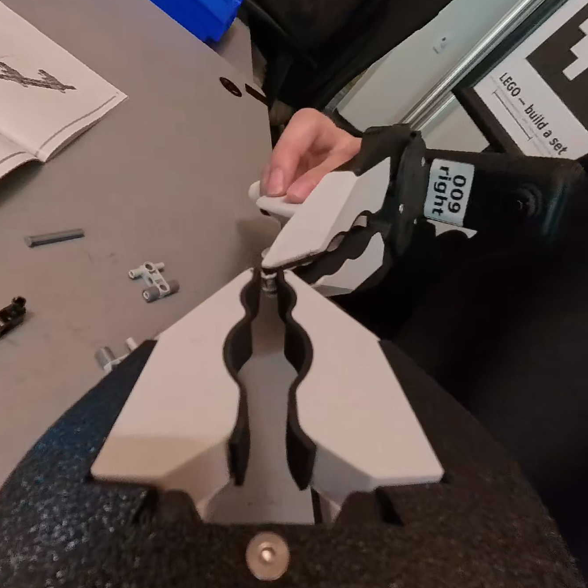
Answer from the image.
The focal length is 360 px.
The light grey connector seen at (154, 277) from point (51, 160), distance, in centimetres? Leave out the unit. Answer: 10
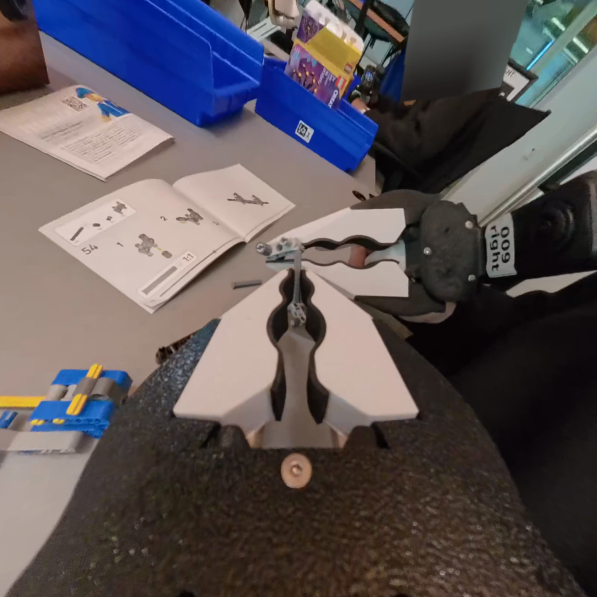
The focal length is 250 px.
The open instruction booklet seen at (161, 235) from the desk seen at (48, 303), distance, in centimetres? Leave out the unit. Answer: 9
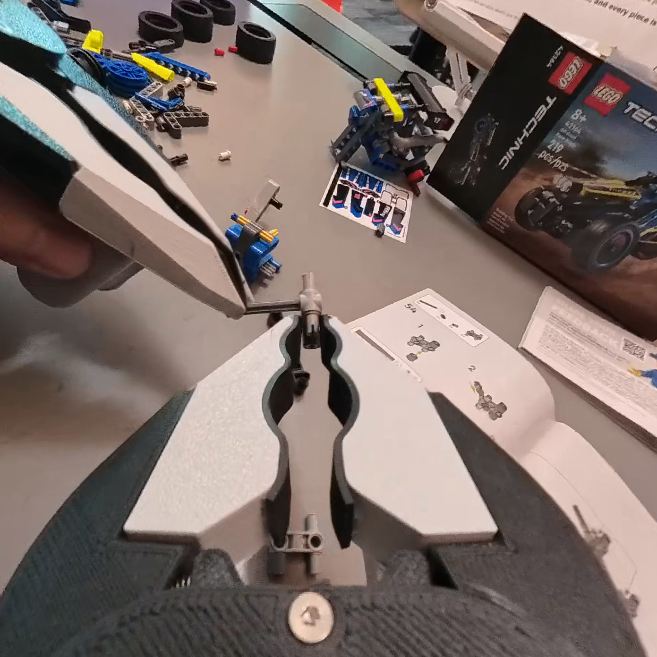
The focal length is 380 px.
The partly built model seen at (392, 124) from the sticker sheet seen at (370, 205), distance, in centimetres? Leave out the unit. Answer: 8
